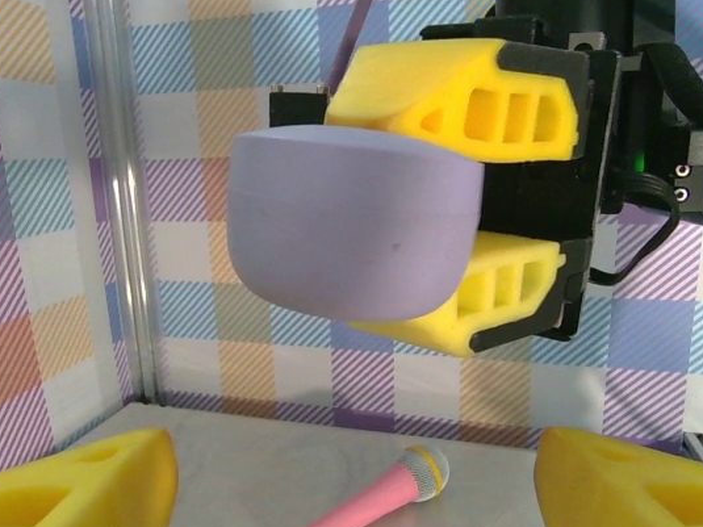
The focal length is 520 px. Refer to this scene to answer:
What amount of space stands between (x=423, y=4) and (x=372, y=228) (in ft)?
1.999

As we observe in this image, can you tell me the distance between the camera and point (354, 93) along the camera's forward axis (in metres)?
0.104

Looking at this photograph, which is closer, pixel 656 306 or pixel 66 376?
pixel 656 306

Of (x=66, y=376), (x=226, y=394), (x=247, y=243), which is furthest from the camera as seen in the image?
(x=226, y=394)

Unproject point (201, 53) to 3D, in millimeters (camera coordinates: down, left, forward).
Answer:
(-277, 197, 675)

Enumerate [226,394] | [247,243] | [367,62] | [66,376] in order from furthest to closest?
1. [226,394]
2. [66,376]
3. [367,62]
4. [247,243]

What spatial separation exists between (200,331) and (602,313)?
1.797 feet

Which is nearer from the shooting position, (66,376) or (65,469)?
(65,469)

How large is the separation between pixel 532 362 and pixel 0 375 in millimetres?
622

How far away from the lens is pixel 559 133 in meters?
0.124

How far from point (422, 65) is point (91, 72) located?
717 mm

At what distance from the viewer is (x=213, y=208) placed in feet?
2.358

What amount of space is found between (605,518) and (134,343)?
78.6 centimetres

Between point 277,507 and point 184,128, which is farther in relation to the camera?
point 184,128

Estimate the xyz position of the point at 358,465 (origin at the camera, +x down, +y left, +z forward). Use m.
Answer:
(0.224, -0.007, 0.570)

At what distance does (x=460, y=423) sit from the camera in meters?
0.688

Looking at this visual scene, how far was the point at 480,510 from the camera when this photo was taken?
0.492 meters

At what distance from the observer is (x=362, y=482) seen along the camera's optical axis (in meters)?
0.541

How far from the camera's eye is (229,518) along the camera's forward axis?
492 millimetres

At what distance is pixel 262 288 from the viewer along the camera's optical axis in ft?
0.233

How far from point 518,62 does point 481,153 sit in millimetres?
21

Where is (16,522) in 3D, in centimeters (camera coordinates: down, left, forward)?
(3.4, 4.4, 6.7)

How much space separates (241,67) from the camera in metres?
0.666
